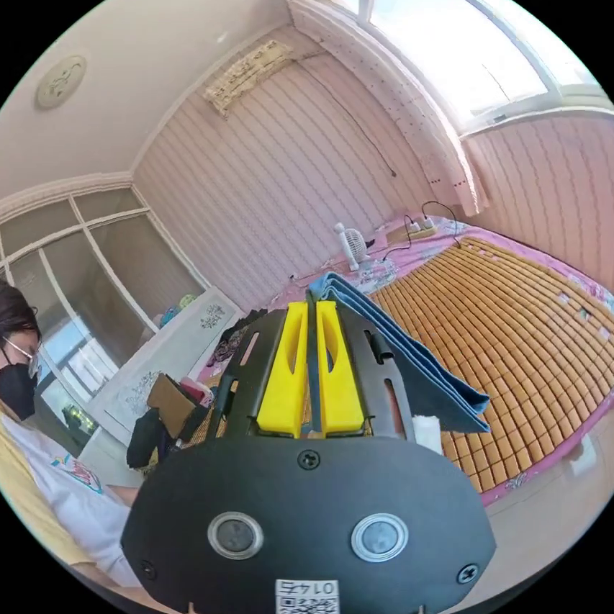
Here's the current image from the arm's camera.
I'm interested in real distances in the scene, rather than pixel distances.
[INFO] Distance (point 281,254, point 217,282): 1.0 m
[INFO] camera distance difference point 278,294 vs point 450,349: 1.9 m
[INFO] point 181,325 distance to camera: 1.9 m
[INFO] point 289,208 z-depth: 2.0 m
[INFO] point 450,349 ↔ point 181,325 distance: 2.3 m
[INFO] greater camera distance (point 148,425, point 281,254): point 281,254
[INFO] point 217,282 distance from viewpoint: 2.6 m
